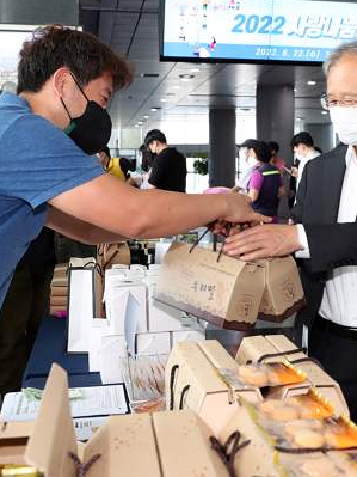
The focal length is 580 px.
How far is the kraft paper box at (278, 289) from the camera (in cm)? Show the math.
Endpoints: (284, 256), (281, 322)
Real size ≈ 20.1 cm
Size in pixels = √((284 − 281)² + (322 − 256)²) = 66 px
Depth = focal length × real size / size in pixels = 580 × 20.1 / 66 = 176.6 cm
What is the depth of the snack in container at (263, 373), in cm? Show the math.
Endpoints: (223, 377), (302, 373)
Real size ≈ 15.6 cm
Size in pixels = √((302 − 223)² + (377 − 373)²) = 79 px
Depth = focal length × real size / size in pixels = 580 × 15.6 / 79 = 114.5 cm
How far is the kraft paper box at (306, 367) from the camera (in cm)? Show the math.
Endpoints: (241, 340), (349, 416)
Real size ≈ 28.8 cm
Size in pixels = √((349 − 241)² + (416 − 340)²) = 132 px
Depth = focal length × real size / size in pixels = 580 × 28.8 / 132 = 126.5 cm
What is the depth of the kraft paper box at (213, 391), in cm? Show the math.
Endpoints: (170, 350), (231, 417)
Real size ≈ 17.8 cm
Size in pixels = √((231 − 170)² + (417 − 350)²) = 91 px
Depth = focal length × real size / size in pixels = 580 × 17.8 / 91 = 113.5 cm
